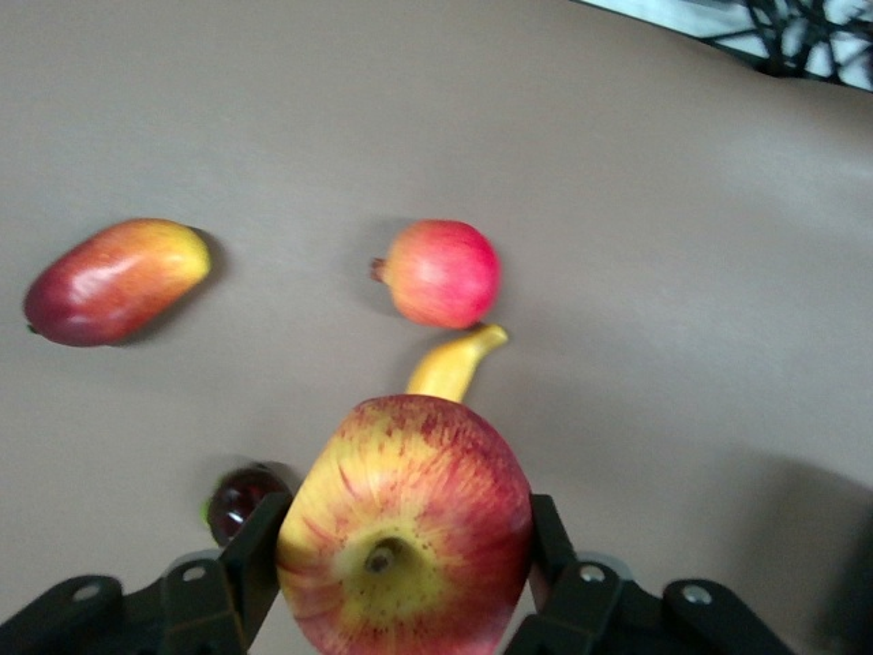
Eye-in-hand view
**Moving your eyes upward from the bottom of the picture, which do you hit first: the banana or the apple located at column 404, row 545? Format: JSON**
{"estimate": "the apple"}

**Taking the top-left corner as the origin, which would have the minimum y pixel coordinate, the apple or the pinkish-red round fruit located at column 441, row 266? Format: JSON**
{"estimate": "the pinkish-red round fruit"}

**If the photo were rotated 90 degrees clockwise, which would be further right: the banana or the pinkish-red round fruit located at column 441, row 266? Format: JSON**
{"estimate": "the pinkish-red round fruit"}

